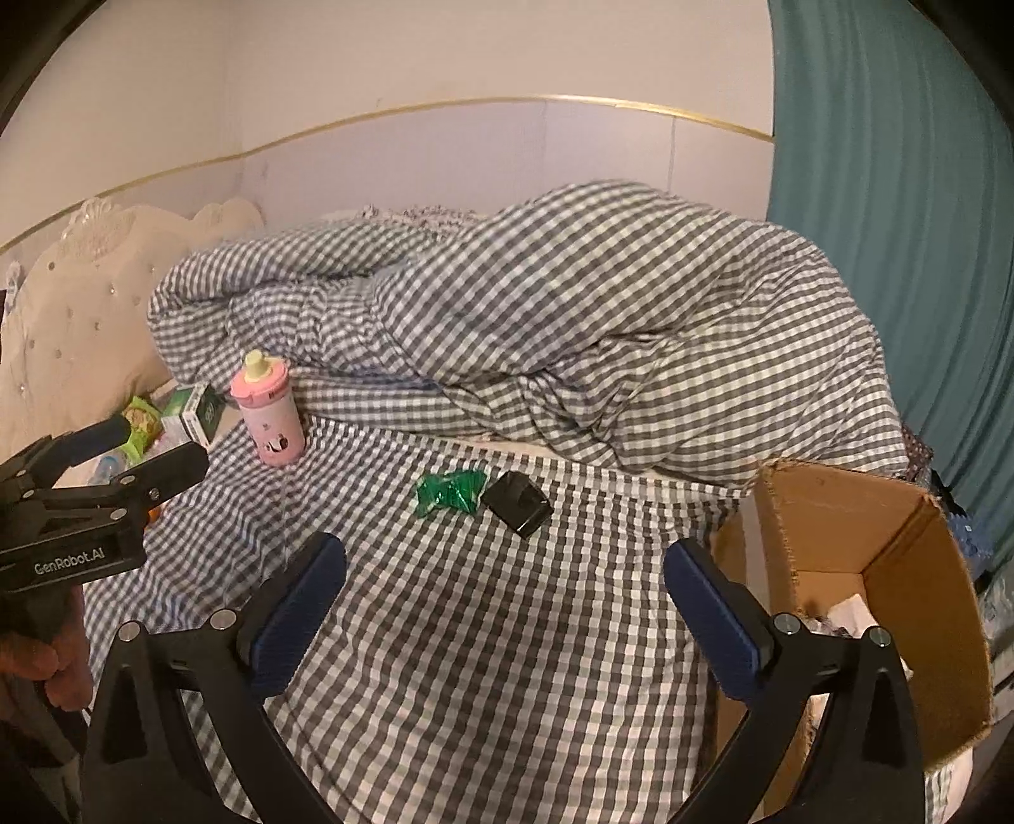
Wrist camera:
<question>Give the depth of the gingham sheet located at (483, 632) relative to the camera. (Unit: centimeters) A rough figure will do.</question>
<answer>Approx. 31 cm.</answer>
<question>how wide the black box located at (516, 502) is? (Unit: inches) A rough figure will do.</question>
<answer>Approx. 3 in.</answer>
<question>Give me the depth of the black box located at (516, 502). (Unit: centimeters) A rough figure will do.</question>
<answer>Approx. 40 cm.</answer>
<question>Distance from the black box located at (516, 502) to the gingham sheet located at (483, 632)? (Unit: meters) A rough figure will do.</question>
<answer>Approx. 0.14 m.</answer>
